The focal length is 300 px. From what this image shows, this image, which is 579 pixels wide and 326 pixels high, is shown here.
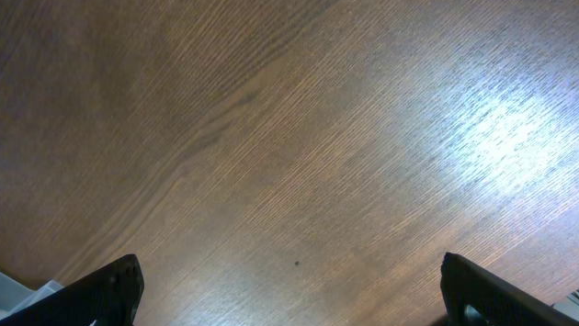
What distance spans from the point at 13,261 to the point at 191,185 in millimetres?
225

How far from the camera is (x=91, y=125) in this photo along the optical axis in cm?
26.3

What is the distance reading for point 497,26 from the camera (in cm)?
23.0

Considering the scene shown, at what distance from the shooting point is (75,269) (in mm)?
318

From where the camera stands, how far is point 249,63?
0.797ft

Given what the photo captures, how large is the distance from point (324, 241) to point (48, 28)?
0.996ft

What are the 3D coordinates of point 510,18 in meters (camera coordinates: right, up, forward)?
(0.169, 0.110, 0.228)

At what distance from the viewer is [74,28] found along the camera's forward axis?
0.773 ft

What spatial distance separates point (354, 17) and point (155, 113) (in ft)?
0.60

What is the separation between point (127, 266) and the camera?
0.292ft

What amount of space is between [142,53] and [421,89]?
0.759 feet

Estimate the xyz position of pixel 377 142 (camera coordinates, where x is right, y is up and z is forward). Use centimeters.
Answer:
(7.7, 1.8, 26.3)

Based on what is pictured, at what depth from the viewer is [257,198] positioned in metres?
0.28

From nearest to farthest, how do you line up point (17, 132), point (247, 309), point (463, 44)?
point (463, 44) < point (17, 132) < point (247, 309)

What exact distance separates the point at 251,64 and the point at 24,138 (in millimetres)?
222

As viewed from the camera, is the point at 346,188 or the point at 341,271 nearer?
the point at 346,188

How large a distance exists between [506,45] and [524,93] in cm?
4.3

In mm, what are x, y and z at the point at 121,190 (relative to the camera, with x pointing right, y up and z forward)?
(-162, -27, 284)

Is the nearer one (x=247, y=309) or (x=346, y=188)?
(x=346, y=188)

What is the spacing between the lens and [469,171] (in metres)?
0.27

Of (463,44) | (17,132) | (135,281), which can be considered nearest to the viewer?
(135,281)

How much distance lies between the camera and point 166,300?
32.9cm
